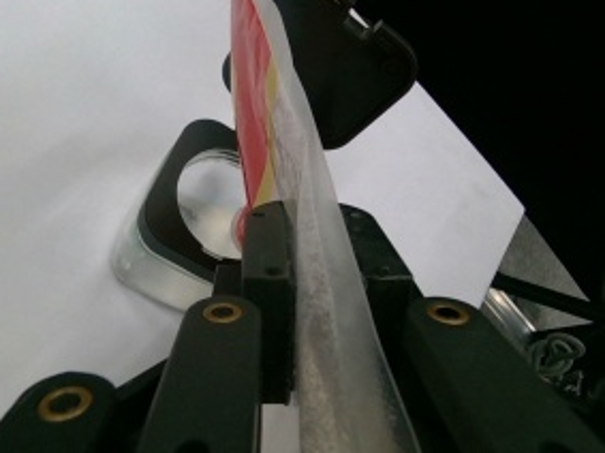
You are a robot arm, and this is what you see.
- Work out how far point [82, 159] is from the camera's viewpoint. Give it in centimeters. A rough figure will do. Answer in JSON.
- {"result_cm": 27}
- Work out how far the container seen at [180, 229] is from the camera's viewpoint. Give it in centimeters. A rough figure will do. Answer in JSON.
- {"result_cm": 20}
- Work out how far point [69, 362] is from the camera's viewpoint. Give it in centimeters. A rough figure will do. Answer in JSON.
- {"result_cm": 23}
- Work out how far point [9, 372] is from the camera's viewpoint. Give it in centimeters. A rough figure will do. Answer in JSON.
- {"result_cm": 21}
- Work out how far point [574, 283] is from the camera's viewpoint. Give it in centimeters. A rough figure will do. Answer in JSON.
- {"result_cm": 151}
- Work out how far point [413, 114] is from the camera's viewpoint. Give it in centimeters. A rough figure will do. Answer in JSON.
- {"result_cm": 45}
